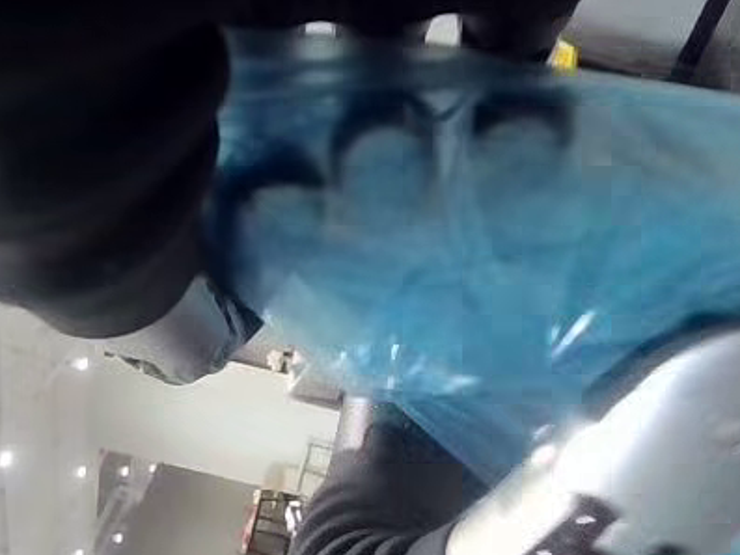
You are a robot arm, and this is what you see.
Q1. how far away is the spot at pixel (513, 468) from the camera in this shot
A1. 11.8 cm

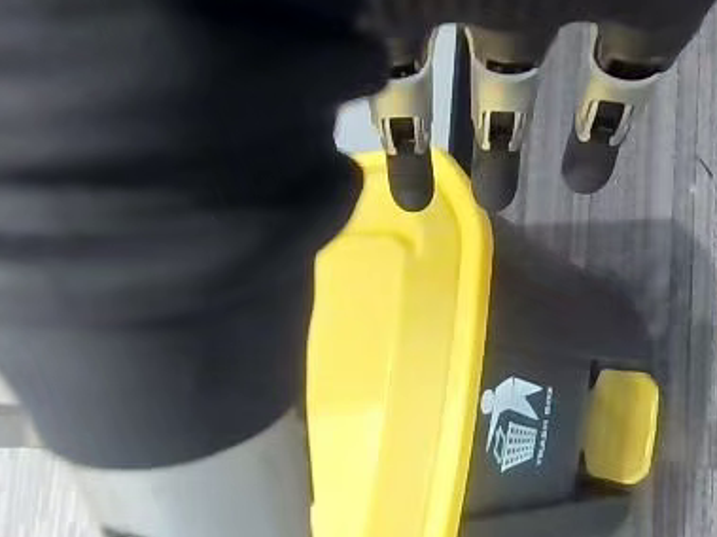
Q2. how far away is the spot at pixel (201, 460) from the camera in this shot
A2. 6.0 cm

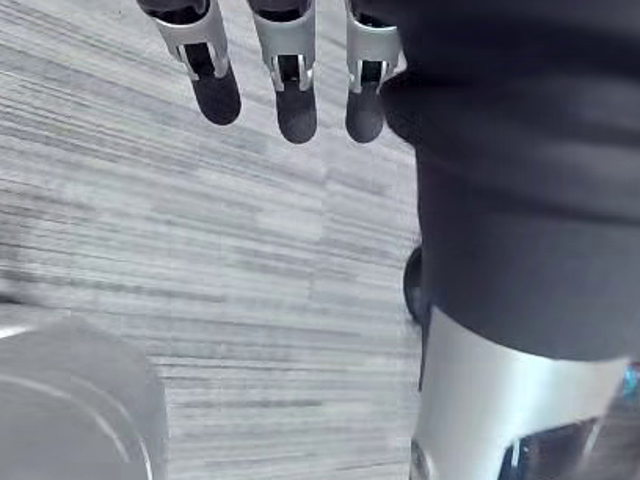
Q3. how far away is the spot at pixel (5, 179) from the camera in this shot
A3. 52.9 cm

